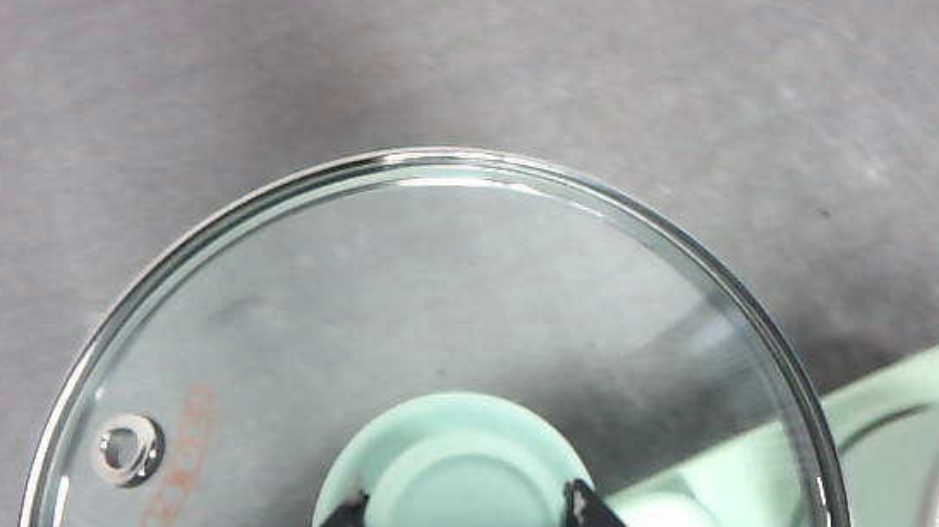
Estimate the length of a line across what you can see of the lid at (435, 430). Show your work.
Physical size ~ 14.8 cm
Edges: (40, 443), (821, 418)
Size in the image = sqrt((821 - 40)**2 + (443 - 418)**2) = 781 px
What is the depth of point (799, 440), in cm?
15.3
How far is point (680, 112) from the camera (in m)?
0.43
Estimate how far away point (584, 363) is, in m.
0.39
